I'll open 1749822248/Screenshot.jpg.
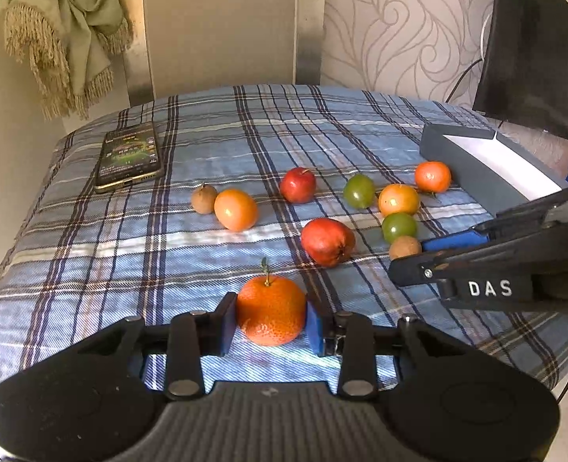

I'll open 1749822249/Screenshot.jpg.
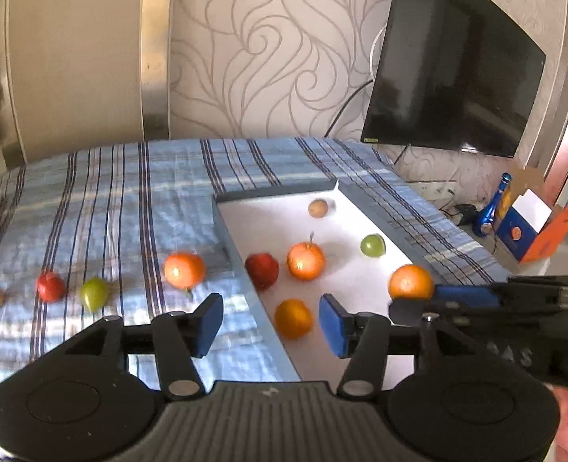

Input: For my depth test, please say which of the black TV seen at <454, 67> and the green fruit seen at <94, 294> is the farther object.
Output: the black TV
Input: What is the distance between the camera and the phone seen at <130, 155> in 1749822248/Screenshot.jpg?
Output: about 302 mm
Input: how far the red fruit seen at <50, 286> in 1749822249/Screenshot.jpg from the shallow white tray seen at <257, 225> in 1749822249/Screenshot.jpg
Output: about 241 mm
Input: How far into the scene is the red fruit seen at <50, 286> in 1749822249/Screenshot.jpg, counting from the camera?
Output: about 209 mm
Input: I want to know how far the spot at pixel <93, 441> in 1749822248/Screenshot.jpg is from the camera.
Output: about 37 mm
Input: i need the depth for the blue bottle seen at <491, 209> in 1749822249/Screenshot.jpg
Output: about 1050 mm
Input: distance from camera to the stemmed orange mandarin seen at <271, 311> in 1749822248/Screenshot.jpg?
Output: about 130 mm
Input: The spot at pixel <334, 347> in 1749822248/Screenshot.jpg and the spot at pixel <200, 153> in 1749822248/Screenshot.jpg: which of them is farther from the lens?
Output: the spot at pixel <200, 153> in 1749822248/Screenshot.jpg
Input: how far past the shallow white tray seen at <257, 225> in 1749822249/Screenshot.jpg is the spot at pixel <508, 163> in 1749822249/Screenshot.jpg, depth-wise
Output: about 831 mm
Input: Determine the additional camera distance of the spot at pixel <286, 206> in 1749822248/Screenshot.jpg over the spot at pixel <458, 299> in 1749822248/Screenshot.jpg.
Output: about 141 mm
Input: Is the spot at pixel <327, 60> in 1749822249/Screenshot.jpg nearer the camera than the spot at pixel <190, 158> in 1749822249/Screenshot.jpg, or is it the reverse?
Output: the spot at pixel <190, 158> in 1749822249/Screenshot.jpg
